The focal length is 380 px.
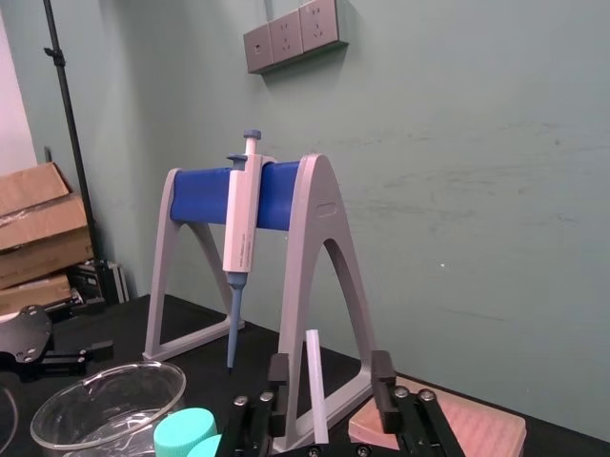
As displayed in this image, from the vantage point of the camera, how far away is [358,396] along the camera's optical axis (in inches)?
15.97

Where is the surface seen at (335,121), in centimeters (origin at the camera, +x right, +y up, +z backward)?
(5.7, 23.6, -78.0)

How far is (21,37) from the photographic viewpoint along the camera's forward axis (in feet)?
6.574

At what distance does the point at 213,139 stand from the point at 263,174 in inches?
29.24

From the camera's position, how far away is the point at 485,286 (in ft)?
2.121

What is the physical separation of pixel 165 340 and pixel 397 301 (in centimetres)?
44.8

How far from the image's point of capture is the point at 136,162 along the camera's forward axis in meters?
1.403

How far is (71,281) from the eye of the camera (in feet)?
5.703

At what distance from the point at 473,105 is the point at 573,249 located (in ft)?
0.881

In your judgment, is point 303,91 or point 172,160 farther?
point 172,160

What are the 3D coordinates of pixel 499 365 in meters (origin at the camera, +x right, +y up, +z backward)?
(0.337, -0.231, -0.657)

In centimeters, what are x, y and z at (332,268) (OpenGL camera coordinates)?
(5.3, -7.6, -85.0)

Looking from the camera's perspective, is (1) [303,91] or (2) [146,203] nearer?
(1) [303,91]

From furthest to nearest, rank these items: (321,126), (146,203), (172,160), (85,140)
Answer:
(85,140) > (146,203) > (172,160) > (321,126)

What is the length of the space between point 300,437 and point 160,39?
1.200m

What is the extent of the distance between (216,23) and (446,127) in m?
0.674

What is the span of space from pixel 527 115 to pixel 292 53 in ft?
1.527

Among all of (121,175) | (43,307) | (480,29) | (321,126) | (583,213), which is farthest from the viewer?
(121,175)

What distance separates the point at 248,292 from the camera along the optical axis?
107.6 centimetres

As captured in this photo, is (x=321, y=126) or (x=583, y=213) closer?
(x=583, y=213)

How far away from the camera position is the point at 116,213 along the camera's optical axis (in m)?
1.623

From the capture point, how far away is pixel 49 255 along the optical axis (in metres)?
1.610

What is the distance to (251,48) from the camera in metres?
0.849
